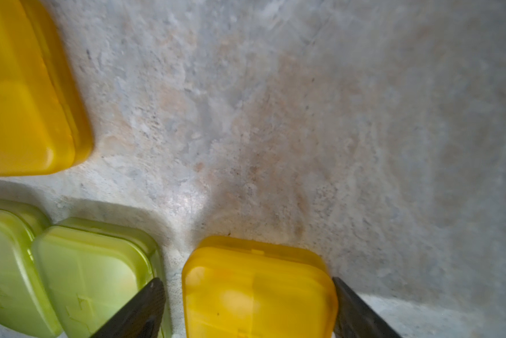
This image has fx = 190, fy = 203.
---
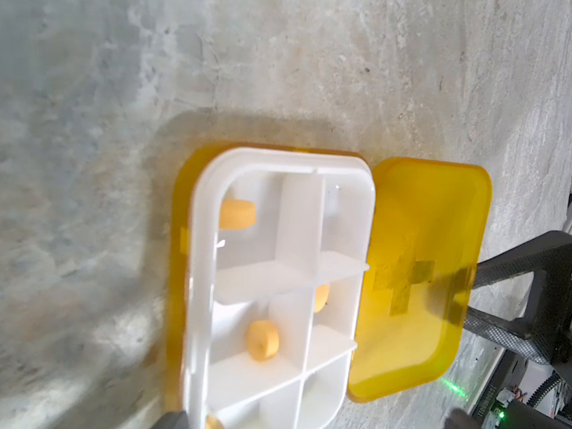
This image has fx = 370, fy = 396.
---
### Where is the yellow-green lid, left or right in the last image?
Right.

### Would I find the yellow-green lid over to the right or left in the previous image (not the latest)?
Left.

